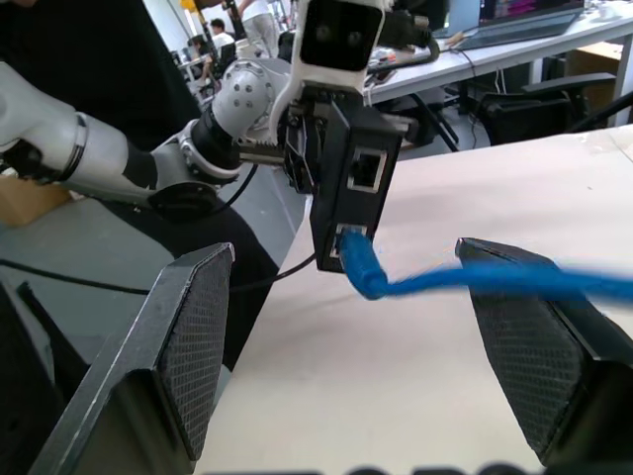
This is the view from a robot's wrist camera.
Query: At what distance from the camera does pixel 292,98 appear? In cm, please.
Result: Around 22 cm
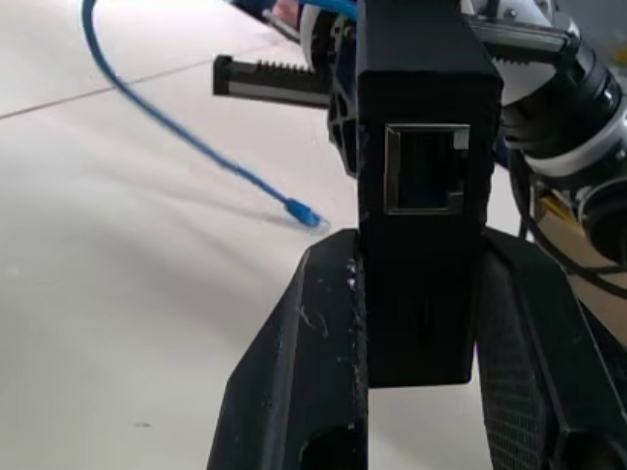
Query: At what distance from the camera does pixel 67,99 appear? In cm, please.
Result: Around 41 cm
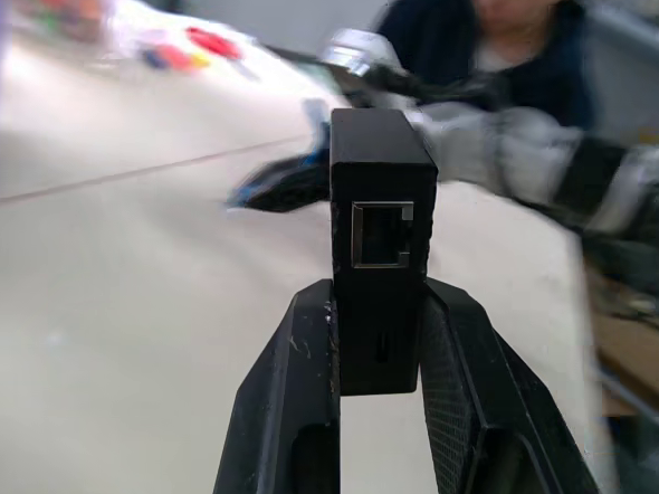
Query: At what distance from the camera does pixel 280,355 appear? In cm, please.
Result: Around 7 cm
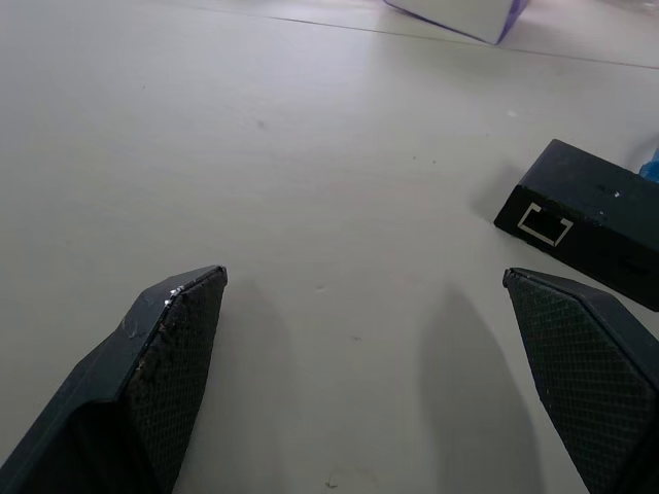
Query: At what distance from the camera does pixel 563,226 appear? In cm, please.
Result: Around 13 cm
